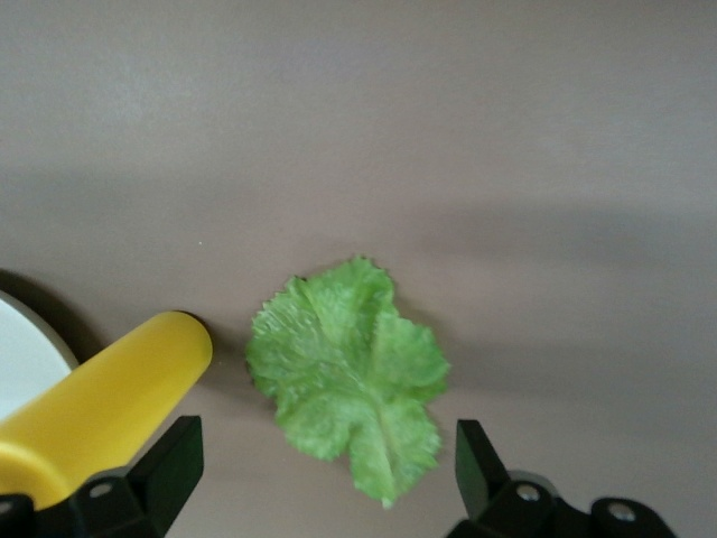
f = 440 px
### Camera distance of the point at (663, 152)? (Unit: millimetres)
239 millimetres

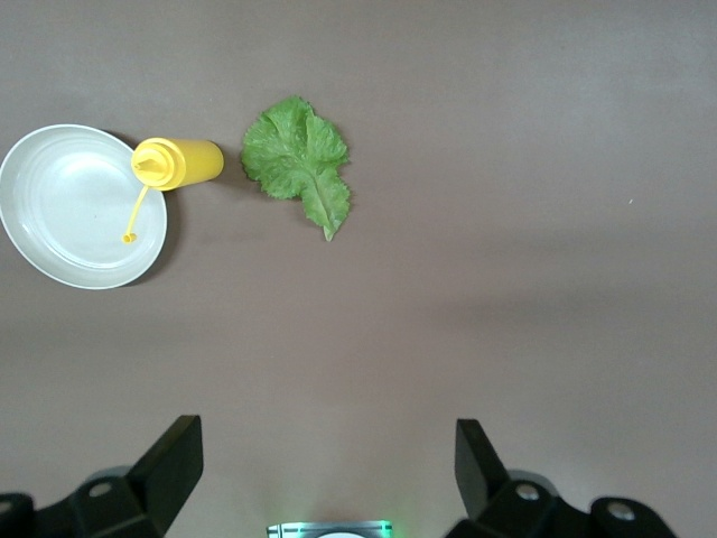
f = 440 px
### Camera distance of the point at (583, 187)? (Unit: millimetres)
540 millimetres

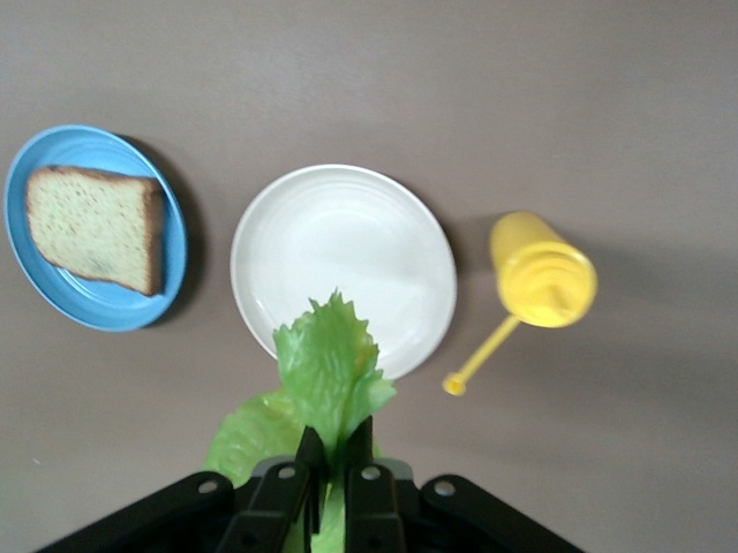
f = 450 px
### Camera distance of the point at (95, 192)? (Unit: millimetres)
410 millimetres

